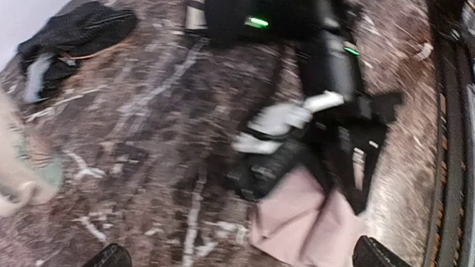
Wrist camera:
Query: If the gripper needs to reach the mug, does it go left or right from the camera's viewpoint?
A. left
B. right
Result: A.
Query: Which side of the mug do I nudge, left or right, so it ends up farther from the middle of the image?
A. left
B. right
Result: B.
